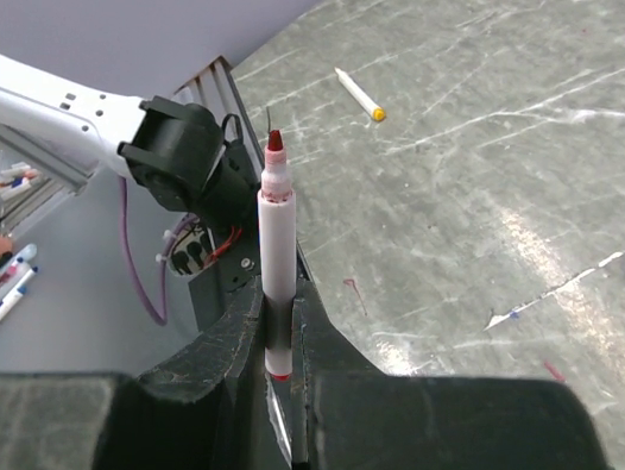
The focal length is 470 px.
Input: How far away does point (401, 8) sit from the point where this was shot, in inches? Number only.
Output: 21.6
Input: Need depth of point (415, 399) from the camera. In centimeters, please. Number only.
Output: 3.3
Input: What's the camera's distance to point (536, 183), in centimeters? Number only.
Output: 37.1
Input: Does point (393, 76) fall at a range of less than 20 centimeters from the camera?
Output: Nope.
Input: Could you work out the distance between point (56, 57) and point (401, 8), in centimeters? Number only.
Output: 46.0
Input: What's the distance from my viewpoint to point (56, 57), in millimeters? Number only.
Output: 620
